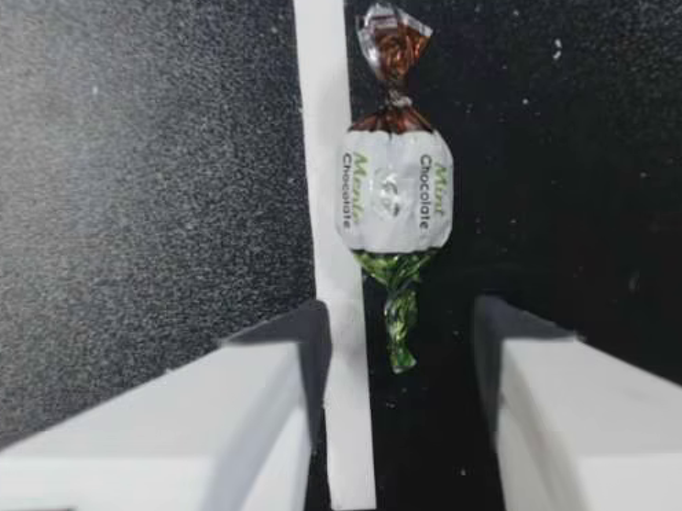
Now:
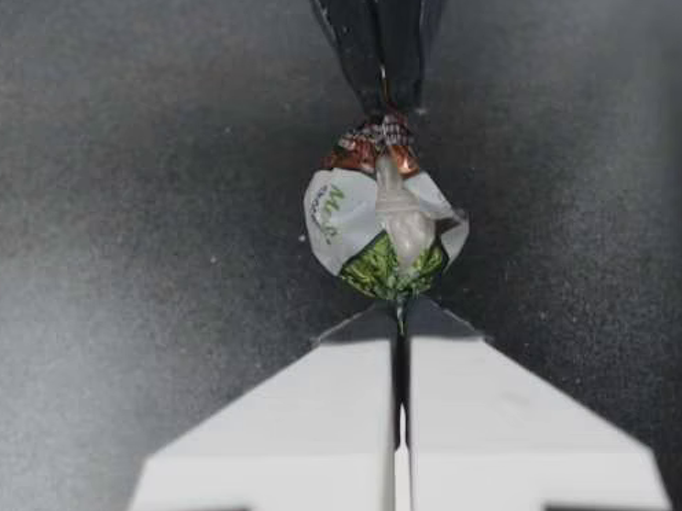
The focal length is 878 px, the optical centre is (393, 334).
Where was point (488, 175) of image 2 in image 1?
out of view
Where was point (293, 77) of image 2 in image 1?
out of view
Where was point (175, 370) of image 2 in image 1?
out of view
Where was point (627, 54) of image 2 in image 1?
out of view
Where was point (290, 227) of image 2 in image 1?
out of view
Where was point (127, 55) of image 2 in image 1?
out of view
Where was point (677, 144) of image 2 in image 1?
out of view
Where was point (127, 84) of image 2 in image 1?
out of view
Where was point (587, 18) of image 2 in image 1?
out of view
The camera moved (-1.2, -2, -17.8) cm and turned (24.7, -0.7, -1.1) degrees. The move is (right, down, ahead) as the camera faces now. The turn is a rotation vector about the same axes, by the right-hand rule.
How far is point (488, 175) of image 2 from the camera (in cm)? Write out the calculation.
Match in image 1: out of view, so can't triangulate
Depth by eye ≈ 38.3 cm
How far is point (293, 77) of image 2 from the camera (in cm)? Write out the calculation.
Match in image 1: out of view, so can't triangulate
Depth by eye ≈ 40.3 cm
